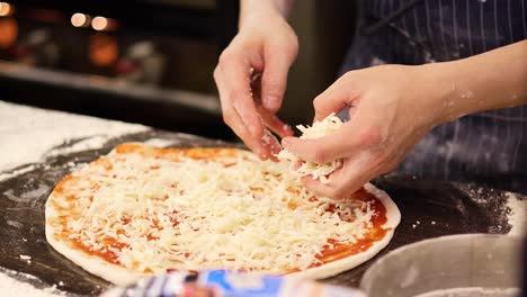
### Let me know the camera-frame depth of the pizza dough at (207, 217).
Maybe 114.0 centimeters.

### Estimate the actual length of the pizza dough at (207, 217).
Probably 32.0 centimeters.

